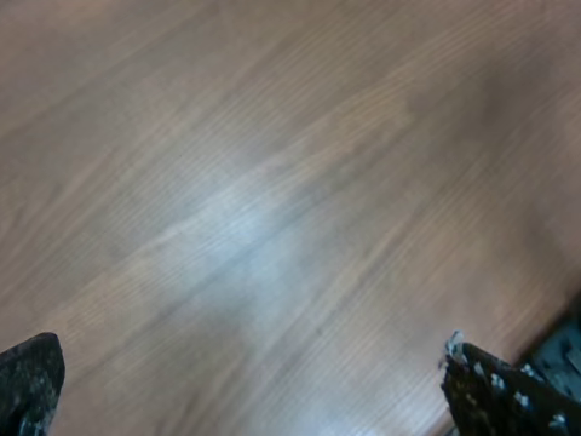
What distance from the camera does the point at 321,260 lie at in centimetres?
46.9

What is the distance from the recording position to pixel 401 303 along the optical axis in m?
0.47

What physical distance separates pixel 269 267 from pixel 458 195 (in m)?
0.26

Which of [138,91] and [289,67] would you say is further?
[289,67]

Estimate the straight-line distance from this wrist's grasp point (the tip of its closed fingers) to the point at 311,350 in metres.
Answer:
0.37

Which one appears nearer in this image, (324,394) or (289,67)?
(324,394)

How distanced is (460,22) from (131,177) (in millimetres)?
500

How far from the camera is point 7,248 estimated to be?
41.5 cm

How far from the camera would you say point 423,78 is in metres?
0.54

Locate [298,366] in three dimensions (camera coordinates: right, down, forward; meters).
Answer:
(0.008, 0.165, 0.440)

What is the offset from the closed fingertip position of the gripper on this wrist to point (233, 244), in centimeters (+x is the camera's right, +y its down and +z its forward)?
(-5.9, -0.4, 36.2)

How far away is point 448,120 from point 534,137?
4.76 inches

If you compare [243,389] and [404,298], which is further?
[404,298]

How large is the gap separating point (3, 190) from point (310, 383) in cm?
41.4

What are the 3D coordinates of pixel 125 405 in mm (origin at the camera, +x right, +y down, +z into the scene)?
(-175, 199, 402)

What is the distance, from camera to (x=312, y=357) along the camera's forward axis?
1.458ft

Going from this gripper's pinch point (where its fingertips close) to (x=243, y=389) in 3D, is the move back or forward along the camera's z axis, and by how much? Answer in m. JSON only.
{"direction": "forward", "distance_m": 0.331}

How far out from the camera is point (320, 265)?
468mm

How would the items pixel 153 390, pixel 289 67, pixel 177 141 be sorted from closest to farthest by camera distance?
1. pixel 153 390
2. pixel 177 141
3. pixel 289 67

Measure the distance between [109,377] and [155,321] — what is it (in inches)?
2.91

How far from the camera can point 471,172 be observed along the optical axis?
525mm

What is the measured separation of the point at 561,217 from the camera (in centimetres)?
53.1

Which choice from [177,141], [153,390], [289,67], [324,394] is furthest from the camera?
[289,67]

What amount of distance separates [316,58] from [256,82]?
0.295 ft

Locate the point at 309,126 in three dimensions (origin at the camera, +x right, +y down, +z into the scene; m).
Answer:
(0.023, -0.116, 0.503)

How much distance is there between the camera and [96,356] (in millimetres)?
407

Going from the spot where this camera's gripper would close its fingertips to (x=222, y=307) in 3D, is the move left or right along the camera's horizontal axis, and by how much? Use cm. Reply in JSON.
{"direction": "left", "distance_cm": 6.9}
